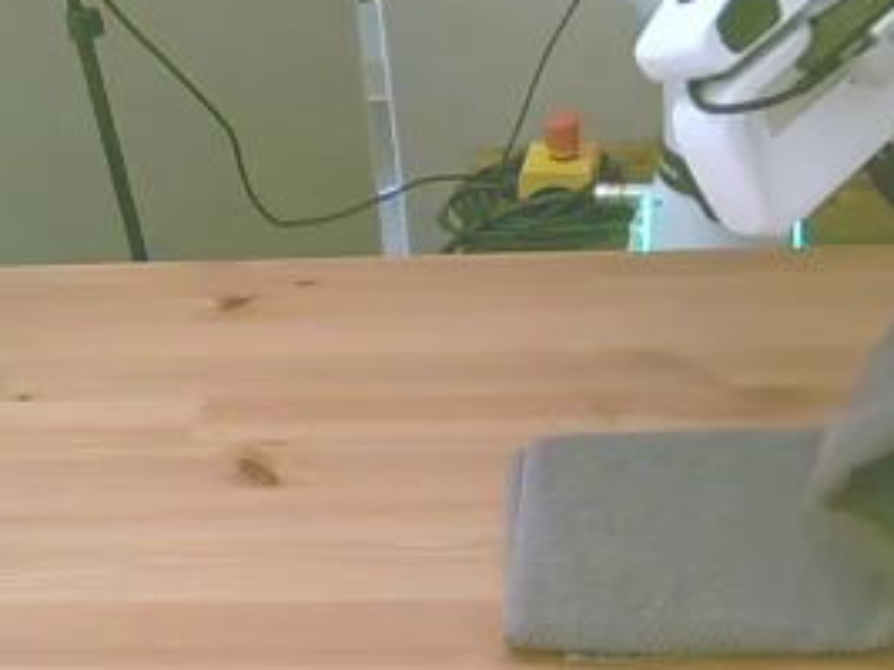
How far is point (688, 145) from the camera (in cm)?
59.8
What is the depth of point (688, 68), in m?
0.567
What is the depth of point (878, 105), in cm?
60.5
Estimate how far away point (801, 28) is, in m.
0.574
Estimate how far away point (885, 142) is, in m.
0.617
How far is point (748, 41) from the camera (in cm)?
55.9
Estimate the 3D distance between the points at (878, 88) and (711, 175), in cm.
8.8
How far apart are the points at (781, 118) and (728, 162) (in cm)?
3.6
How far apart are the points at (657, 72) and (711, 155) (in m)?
0.045
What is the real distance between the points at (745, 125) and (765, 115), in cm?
1.6
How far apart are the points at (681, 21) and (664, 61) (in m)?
0.020
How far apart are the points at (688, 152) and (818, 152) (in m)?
0.058
